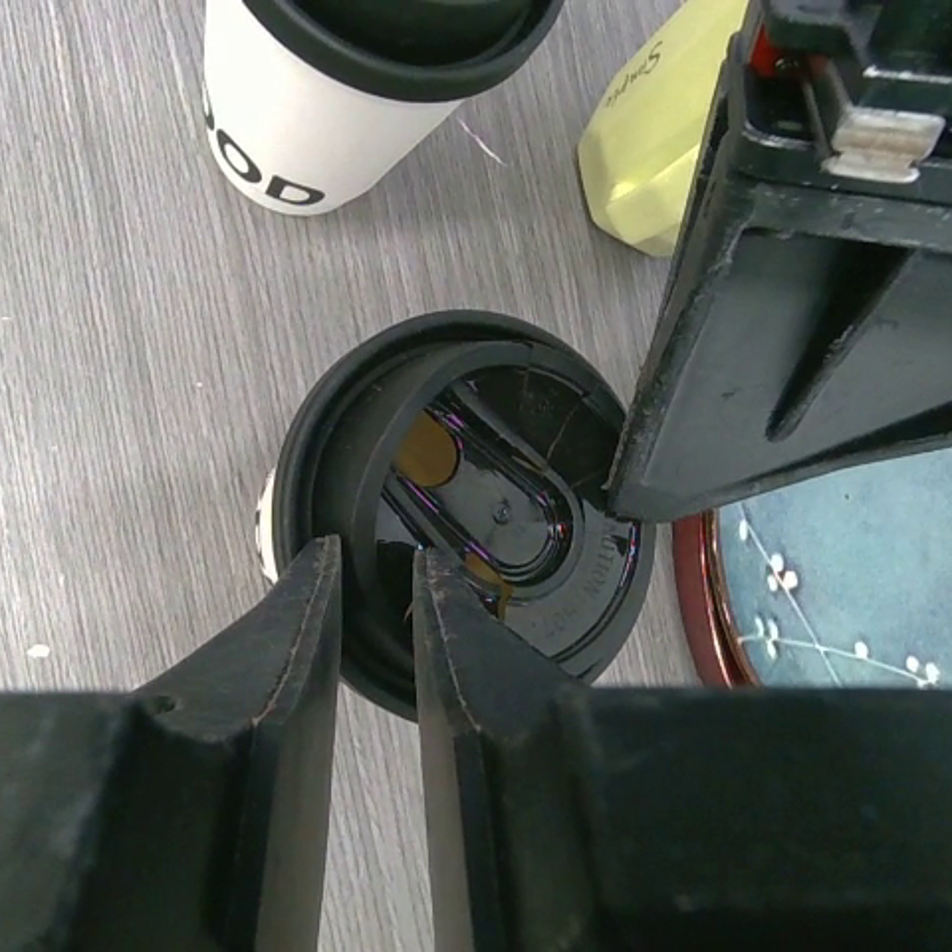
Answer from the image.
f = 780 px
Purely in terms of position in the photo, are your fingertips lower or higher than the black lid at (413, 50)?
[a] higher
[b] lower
b
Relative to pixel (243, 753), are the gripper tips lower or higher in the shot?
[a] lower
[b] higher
b
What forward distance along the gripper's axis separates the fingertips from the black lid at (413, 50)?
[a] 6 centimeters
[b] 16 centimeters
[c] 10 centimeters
c
